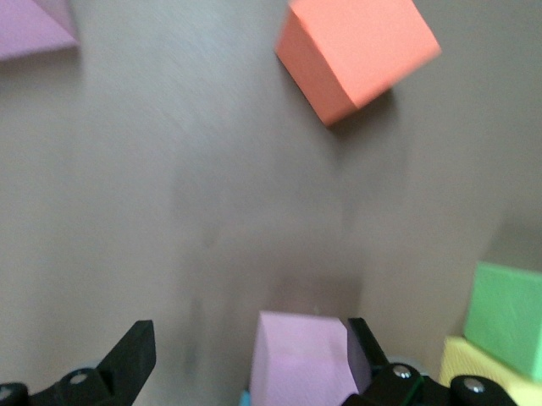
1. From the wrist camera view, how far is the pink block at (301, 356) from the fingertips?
Approx. 3.7 centimetres.
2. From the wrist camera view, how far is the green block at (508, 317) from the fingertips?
Approx. 17.8 centimetres.
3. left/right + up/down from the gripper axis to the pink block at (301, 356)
2.6 centimetres to the right, 2.5 centimetres down.
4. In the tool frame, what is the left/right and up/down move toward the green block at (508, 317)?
17.0 centimetres to the right, 2.3 centimetres down.
